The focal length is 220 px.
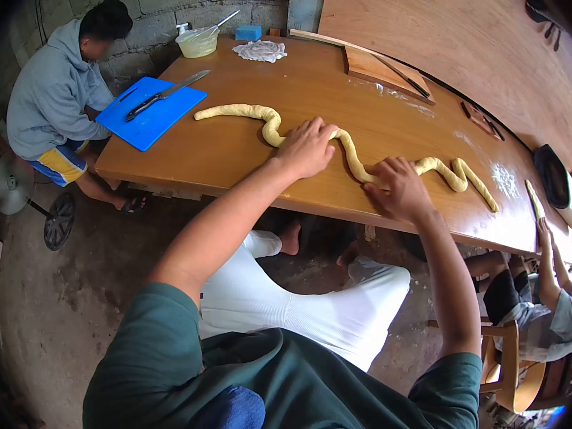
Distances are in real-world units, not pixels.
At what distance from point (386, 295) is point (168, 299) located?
0.561 m

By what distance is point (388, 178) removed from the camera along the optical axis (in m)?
0.385

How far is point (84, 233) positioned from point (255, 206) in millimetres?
1579

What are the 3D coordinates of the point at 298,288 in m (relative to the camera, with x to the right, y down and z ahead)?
(0.069, 0.392, 1.128)

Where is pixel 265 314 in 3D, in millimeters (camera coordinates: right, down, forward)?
(-51, 248, 506)

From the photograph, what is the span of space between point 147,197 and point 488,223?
170.8 centimetres

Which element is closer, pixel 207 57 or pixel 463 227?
pixel 463 227

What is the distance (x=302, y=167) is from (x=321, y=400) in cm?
36.8

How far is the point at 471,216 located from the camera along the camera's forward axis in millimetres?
451

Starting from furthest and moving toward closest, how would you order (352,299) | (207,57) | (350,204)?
(207,57)
(352,299)
(350,204)

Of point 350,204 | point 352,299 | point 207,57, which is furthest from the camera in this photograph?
point 207,57

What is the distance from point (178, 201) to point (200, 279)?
3.767 feet

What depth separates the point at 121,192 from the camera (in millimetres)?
1207

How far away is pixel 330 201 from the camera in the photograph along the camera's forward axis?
1.367ft

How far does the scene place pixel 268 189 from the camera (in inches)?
14.11

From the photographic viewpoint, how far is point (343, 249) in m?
1.109

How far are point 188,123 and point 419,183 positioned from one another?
53.1cm

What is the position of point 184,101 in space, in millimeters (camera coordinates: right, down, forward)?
(-271, -304, 490)

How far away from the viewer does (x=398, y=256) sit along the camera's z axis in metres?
1.221

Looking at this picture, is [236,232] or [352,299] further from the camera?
[352,299]

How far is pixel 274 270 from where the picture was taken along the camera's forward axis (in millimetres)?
1155

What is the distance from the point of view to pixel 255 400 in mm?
175
